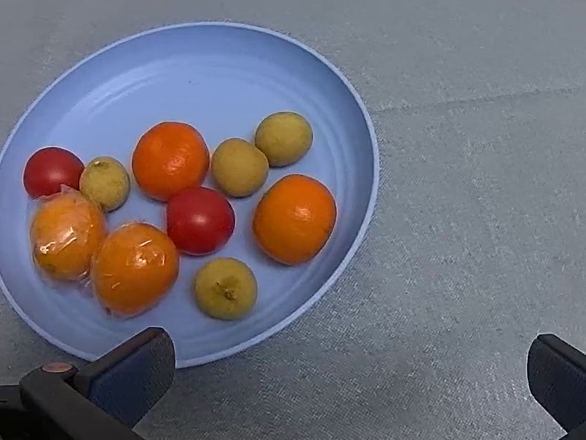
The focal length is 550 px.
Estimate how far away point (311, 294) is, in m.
0.217
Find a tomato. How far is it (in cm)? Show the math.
Location: (201, 221)
Endpoints: (200, 186), (200, 256)
Size in pixels = 256 - 186 = 70 px
Actual size ~ 3.1 cm
Distance from the camera = focal length * actual size / size in pixels = 550 * 3.1 / 70 = 24.4 cm
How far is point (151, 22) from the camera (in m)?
0.335
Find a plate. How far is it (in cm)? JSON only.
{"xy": [212, 63], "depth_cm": 30.1}
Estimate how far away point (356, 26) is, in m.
0.334
